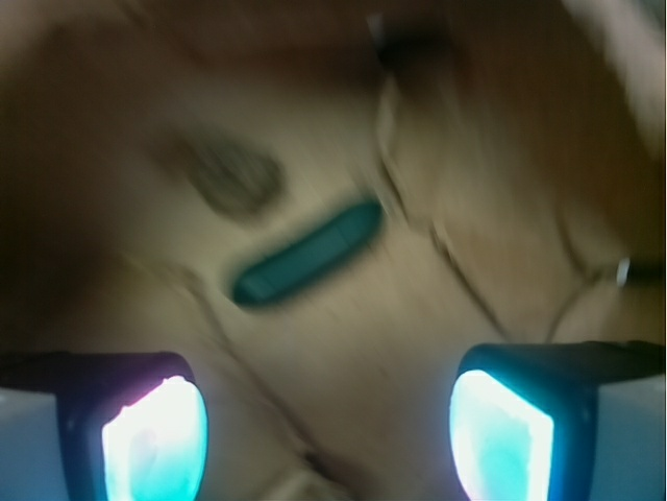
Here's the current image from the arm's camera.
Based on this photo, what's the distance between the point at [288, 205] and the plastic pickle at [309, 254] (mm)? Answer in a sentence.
As the crow flies, the point at [288, 205] to the plastic pickle at [309, 254] is 26 mm.
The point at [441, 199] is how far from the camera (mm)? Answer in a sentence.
In camera coordinates, the point at [441, 199] has a depth of 167 mm.
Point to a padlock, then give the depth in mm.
I can't answer that: there isn't a padlock in the photo.
